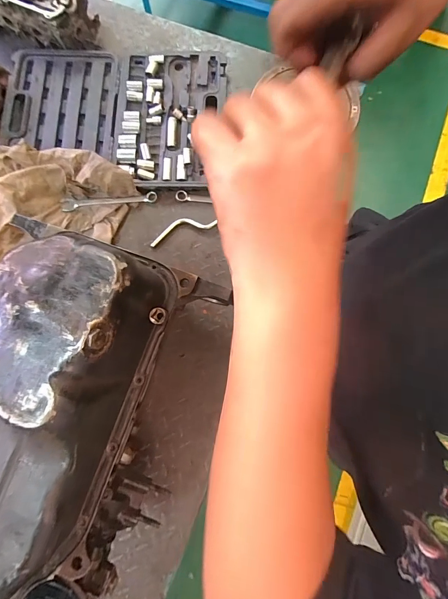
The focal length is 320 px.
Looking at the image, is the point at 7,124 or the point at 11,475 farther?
the point at 7,124

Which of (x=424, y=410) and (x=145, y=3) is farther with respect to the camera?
(x=145, y=3)

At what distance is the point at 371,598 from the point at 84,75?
1.046m

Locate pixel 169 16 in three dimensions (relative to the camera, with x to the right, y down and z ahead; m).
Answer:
(-0.285, -1.498, 1.487)

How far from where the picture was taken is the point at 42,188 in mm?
728

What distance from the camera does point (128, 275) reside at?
35.7 cm

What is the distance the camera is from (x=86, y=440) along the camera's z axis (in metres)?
0.393

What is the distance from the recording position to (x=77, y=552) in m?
0.449

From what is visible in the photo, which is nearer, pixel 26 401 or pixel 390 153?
pixel 26 401

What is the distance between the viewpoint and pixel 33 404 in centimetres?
33.6

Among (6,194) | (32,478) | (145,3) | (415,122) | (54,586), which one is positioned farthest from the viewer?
(145,3)

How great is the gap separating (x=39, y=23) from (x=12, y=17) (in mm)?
93

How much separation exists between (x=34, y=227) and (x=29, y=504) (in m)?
0.369

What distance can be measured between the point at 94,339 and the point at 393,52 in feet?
1.137

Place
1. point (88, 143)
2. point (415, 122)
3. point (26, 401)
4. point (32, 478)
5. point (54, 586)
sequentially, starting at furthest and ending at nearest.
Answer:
point (415, 122), point (88, 143), point (54, 586), point (32, 478), point (26, 401)

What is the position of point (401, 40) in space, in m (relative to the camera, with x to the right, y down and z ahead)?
(0.110, -0.162, 0.179)

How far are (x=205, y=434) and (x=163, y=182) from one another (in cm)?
56.6

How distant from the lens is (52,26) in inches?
27.13

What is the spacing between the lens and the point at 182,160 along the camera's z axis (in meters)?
0.726

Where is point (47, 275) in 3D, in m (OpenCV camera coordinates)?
(-0.198, -0.032, 0.356)

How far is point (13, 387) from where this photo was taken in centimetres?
34.0

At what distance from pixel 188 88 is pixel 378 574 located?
0.892 m

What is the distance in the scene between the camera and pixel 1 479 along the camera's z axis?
15.48 inches
